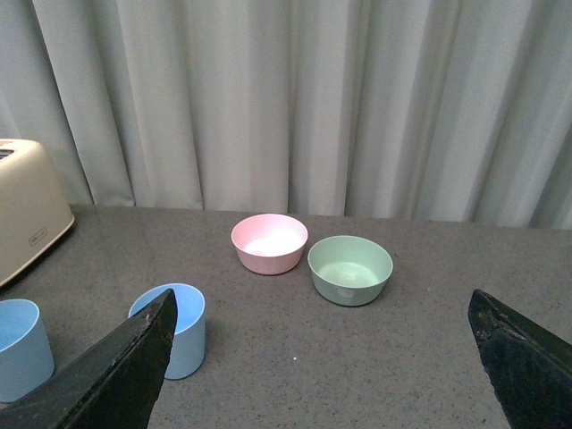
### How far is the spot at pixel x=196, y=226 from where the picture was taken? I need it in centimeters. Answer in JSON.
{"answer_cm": 66.5}

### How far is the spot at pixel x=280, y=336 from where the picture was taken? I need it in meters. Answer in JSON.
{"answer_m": 0.443}

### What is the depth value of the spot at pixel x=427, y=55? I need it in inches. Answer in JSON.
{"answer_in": 22.0}

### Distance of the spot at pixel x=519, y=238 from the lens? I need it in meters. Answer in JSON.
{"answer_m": 0.645}

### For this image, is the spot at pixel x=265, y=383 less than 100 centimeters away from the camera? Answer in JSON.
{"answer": true}

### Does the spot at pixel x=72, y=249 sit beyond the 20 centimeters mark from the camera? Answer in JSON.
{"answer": true}

